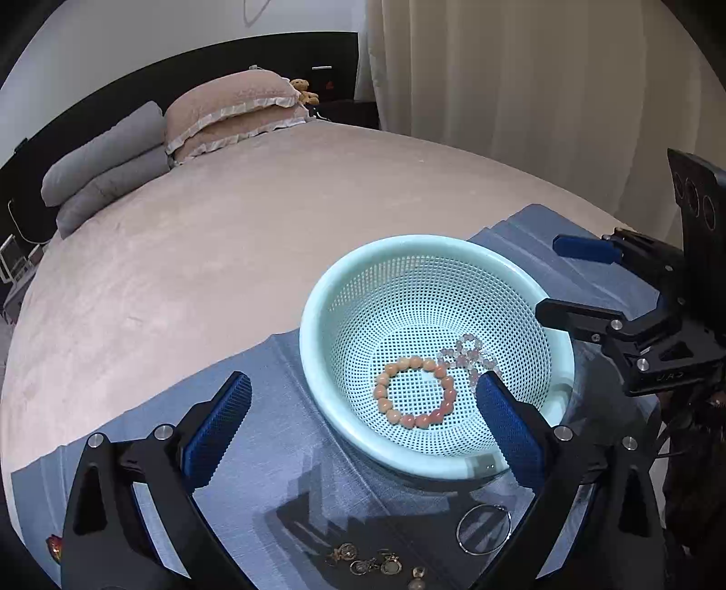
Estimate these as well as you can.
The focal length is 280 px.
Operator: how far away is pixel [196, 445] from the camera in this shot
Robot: 0.063 metres
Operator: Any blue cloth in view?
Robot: yes
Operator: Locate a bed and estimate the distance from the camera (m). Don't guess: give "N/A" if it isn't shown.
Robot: [227, 254], 0.385 metres
